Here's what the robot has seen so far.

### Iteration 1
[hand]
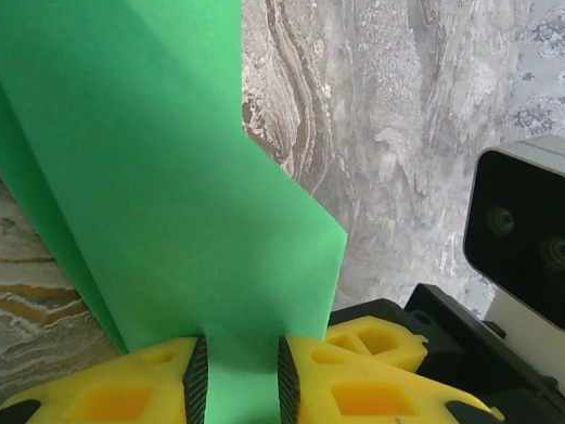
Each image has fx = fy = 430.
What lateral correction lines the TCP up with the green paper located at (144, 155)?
left by 0.6 inches

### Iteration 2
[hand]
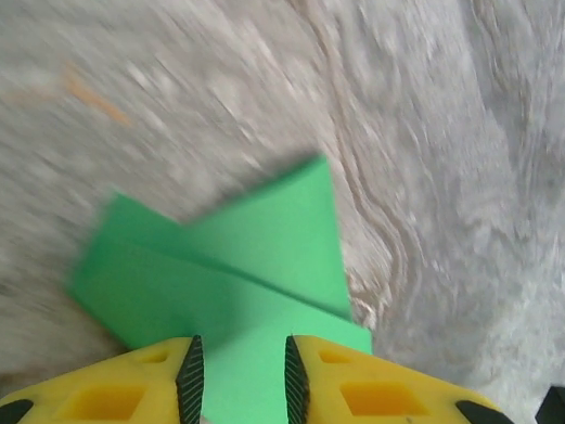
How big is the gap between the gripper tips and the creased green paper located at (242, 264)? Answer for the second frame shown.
0.8 inches
